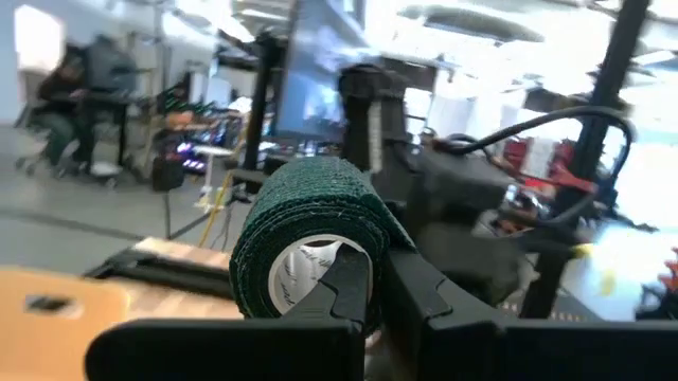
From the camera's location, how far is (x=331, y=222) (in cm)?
9.6

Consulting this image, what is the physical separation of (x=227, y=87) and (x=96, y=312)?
193.85 inches

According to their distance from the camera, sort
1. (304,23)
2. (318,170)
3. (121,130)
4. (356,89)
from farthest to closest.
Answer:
(121,130), (304,23), (356,89), (318,170)

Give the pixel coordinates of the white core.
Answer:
(317, 269)

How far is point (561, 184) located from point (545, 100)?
13.919 ft

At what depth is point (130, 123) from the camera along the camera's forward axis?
4051 millimetres

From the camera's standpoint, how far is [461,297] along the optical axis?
0.07 meters

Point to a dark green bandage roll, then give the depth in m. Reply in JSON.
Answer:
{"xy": [307, 238], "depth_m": 0.097}

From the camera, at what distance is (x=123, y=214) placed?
3235mm

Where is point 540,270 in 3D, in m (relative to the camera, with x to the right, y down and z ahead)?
(0.329, 0.127, 0.563)

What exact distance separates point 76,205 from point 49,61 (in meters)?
1.95

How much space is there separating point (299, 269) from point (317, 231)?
0.02m

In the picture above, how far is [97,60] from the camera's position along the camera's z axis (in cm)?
370.7

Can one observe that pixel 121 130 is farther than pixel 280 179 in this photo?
Yes

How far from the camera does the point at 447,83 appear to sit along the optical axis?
14.392 ft

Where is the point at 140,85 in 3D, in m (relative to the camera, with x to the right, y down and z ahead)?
(-2.420, -1.306, 4.087)

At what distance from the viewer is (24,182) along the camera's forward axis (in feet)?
11.45

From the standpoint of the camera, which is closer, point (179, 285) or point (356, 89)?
point (356, 89)

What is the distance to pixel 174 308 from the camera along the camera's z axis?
0.55 meters
